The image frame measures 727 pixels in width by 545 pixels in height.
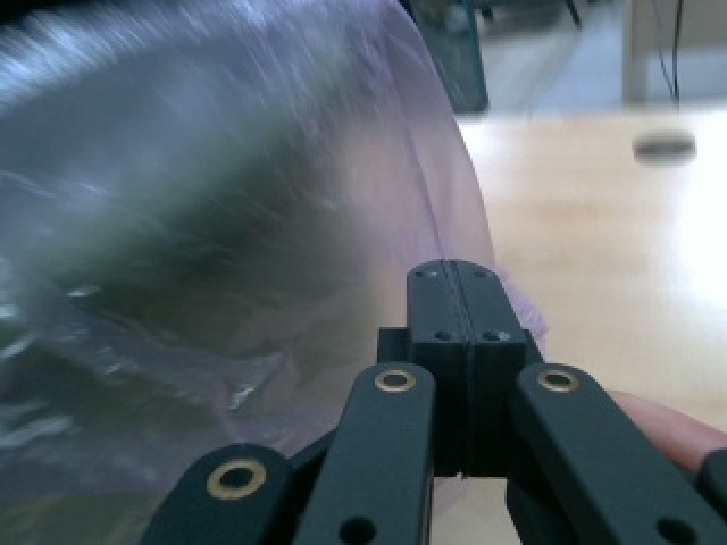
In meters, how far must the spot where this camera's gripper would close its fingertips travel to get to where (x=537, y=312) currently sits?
0.222

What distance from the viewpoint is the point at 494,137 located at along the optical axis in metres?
0.526

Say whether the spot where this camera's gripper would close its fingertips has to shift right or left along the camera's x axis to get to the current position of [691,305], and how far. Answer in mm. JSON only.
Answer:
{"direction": "right", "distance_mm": 175}

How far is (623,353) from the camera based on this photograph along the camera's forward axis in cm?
26.6

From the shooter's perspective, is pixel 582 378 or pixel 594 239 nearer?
pixel 582 378

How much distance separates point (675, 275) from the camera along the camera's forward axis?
296mm

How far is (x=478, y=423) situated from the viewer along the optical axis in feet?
0.261

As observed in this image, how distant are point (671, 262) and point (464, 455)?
294 millimetres

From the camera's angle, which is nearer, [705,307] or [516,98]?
[705,307]

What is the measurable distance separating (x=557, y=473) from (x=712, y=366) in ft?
0.803

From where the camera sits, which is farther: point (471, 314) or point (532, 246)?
point (532, 246)

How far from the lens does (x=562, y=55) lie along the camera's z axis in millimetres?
2489

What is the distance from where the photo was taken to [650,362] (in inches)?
10.06

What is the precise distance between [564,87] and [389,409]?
96.61 inches

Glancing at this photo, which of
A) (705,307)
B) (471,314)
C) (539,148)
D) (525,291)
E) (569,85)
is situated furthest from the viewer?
(569,85)

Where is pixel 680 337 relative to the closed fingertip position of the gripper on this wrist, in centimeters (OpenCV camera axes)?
(15.8, 3.0, 15.0)

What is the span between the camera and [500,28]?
308.5 centimetres

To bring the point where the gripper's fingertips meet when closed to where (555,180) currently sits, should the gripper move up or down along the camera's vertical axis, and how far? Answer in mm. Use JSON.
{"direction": "up", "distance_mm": 88}

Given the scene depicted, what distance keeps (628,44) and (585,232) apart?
1.393 metres

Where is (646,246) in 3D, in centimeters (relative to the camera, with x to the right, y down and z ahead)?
(19.6, -1.8, 32.5)

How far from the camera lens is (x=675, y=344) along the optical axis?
25.9 cm

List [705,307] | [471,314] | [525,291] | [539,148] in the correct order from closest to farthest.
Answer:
[471,314] < [705,307] < [525,291] < [539,148]

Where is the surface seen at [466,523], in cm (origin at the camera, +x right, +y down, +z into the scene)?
(4.8, 11.5, 22.3)

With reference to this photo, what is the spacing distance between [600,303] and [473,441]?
256mm

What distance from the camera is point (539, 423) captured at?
6.2cm

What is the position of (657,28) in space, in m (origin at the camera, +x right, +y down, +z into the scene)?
(0.834, -0.694, 1.321)

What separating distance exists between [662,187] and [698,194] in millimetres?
27
